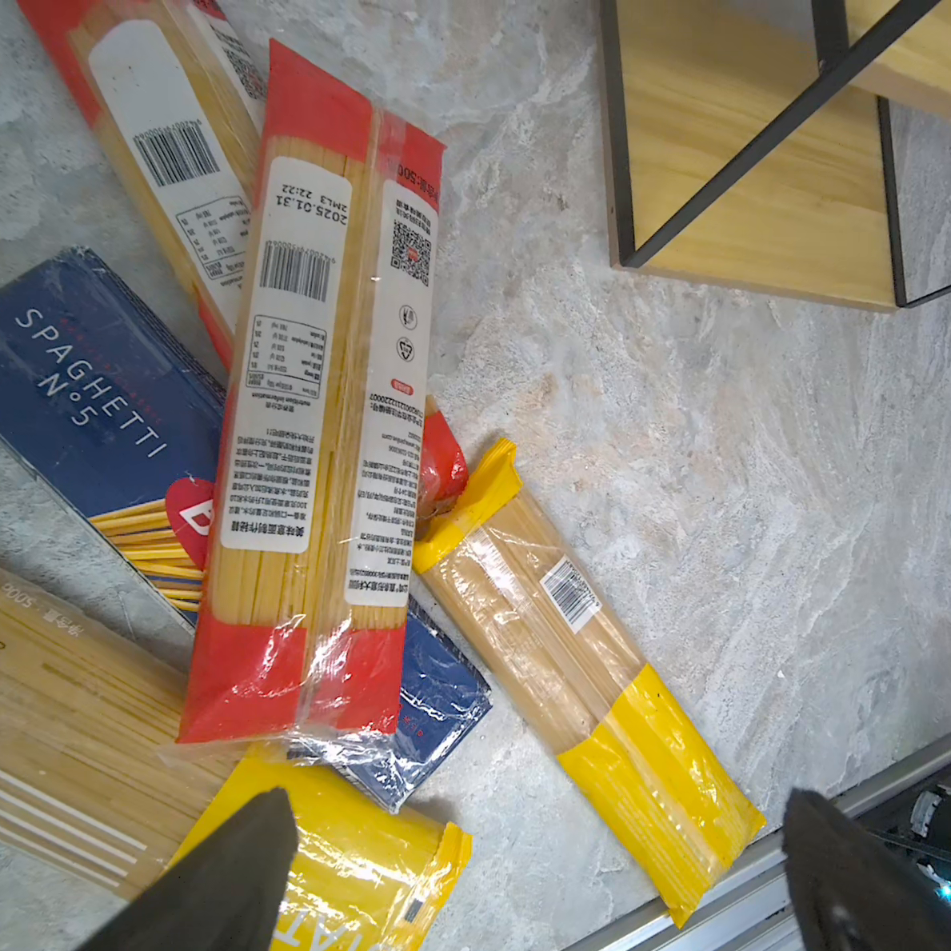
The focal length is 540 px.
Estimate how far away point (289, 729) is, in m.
0.230
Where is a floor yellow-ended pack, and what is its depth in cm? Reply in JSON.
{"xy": [584, 666], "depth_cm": 31.6}
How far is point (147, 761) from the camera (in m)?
0.225
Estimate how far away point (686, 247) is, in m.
0.389
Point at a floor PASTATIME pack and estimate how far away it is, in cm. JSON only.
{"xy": [4, 733], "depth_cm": 20.8}
